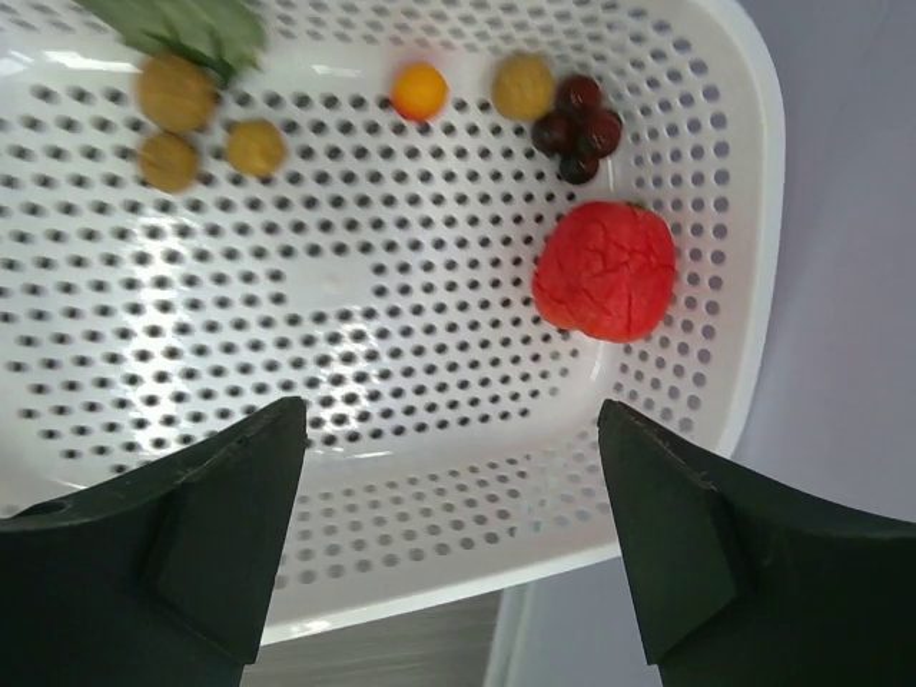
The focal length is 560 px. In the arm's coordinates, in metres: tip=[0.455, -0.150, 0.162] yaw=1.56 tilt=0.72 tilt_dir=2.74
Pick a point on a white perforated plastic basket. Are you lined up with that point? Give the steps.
White perforated plastic basket: at (358, 282)
Spot straight below the gripper: (366, 321)
Gap right in the picture: about -0.004 m
Gap up in the picture: about 0.019 m
Picture right, in the arm's axes = (cos(yaw), sin(yaw)) = (cos(1.56), sin(1.56)) = (0.011, 1.000)
Picture up, in the arm's axes = (-sin(yaw), cos(yaw)) = (-1.000, 0.011)
Move = gap right * picture right + gap up * picture up = -0.004 * (0.011, 1.000) + 0.019 * (-1.000, 0.011) = (-0.019, -0.004) m
Target = tip + move = (0.455, -0.150) + (-0.019, -0.004) = (0.436, -0.154) m
Distance to move = sqrt((-0.019)^2 + (-0.004)^2) = 0.019 m
Lined up (within 0.02 m)? 0.019 < 0.02, so yes
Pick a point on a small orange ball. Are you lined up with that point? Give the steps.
Small orange ball: at (421, 89)
Spot straight below the gripper: (366, 321)
Gap right in the picture: about 0.022 m
Gap up in the picture: about 0.103 m
Picture right, in the arm's axes = (cos(yaw), sin(yaw)) = (cos(1.56), sin(1.56)) = (0.011, 1.000)
Picture up, in the arm's axes = (-sin(yaw), cos(yaw)) = (-1.000, 0.011)
Move = gap right * picture right + gap up * picture up = 0.022 * (0.011, 1.000) + 0.103 * (-1.000, 0.011) = (-0.103, 0.023) m
Target = tip + move = (0.455, -0.150) + (-0.103, 0.023) = (0.352, -0.127) m
Distance to move = sqrt((-0.103)^2 + 0.023^2) = 0.106 m
Lined up (within 0.02 m)? 0.106 >= 0.02, so no
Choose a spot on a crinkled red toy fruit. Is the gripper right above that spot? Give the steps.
Crinkled red toy fruit: at (606, 268)
Spot straight below the gripper: (366, 321)
Gap right in the picture: about 0.095 m
Gap up in the picture: about 0.029 m
Picture right, in the arm's axes = (cos(yaw), sin(yaw)) = (cos(1.56), sin(1.56)) = (0.011, 1.000)
Picture up, in the arm's axes = (-sin(yaw), cos(yaw)) = (-1.000, 0.011)
Move = gap right * picture right + gap up * picture up = 0.095 * (0.011, 1.000) + 0.029 * (-1.000, 0.011) = (-0.028, 0.095) m
Target = tip + move = (0.455, -0.150) + (-0.028, 0.095) = (0.427, -0.055) m
Distance to move = sqrt((-0.028)^2 + 0.095^2) = 0.099 m
Lined up (within 0.02 m)? 0.099 >= 0.02, so no
